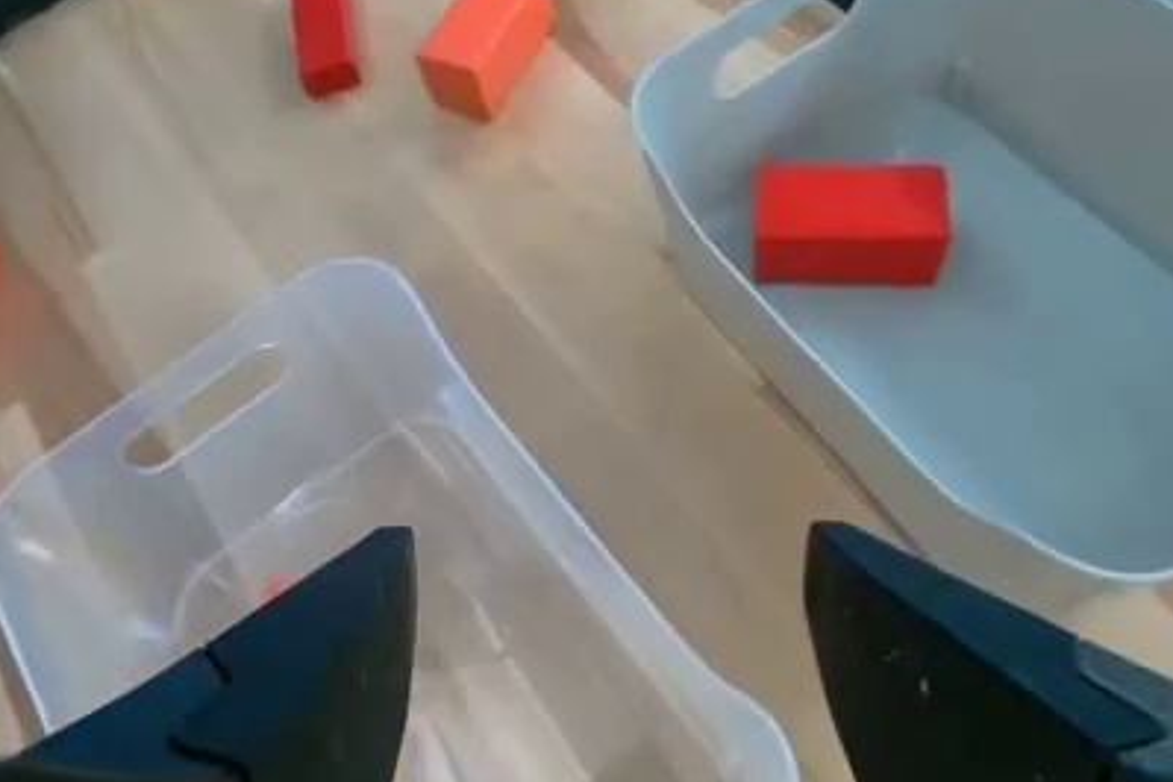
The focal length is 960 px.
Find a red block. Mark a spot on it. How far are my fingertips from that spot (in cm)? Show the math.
Where the fingertips would meet: pixel (624, 562), depth ≈ 10.9 cm
Red block: pixel (851, 219), depth ≈ 30.7 cm
Ahead = object depth − fingertip depth = 30.7 − 10.9 = 19.8 cm
Right of the fingertips ≈ 9.2 cm
Down from the fingertips ≈ -7.7 cm
Total distance = √(ahead² + right² + down²) = √(19.8² + 9.2² + (-7.7)²) = 23.2 cm
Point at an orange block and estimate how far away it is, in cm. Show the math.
Pixel: (486, 42)
Opposite edges: (450, 9), (527, 63)
Size in pixels = √((527 − 450)² + (63 − 9)²) = 94 px
Physical size ≈ 3.8 cm
Distance = focal length × physical size / size in pixels = 960 × 3.8 / 94 = 38.8 cm
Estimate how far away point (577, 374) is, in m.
0.339
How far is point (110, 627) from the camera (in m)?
0.321
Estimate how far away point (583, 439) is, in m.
0.327
